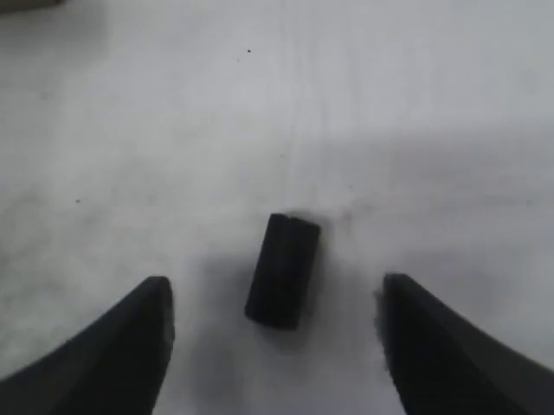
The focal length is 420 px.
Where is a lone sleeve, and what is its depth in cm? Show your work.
Location: (282, 268)
Edge pixels: (268, 327), (298, 218)
Size in pixels = sqrt((298 - 268)^2 + (327 - 218)^2) = 113 px
Real size ≈ 3.5 cm
Depth = focal length * real size / size in pixels = 420 * 3.5 / 113 = 13.0 cm
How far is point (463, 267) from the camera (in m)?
0.15
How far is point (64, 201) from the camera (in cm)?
15.4
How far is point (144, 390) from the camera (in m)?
0.10
